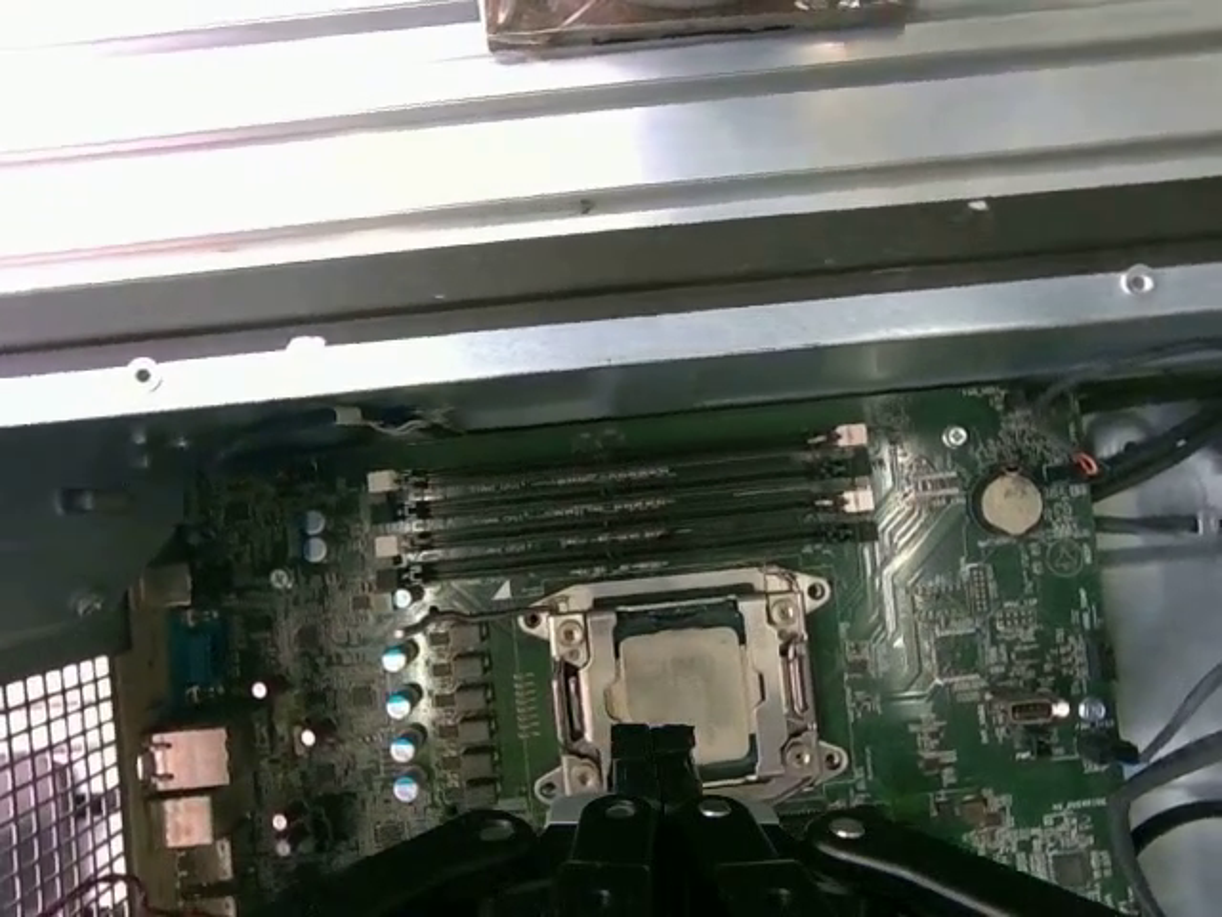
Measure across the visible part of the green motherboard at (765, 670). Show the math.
Physical size ~ 29.6 cm
Opposite edges: (184, 716), (1105, 644)
Apparent size = sqrt((1105 - 184)**2 + (716 - 644)**2) = 924 px
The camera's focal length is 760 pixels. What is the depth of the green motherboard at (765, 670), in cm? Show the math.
Depth = focal length * physical size / apparent size = 760 * 29.6 / 924 = 24.3 cm
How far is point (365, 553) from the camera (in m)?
0.251
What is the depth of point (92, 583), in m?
0.182
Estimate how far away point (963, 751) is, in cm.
24.8
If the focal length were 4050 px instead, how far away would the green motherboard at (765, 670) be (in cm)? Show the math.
Depth = focal length * physical size / apparent size = 4050 * 29.6 / 924 = 129.7 cm
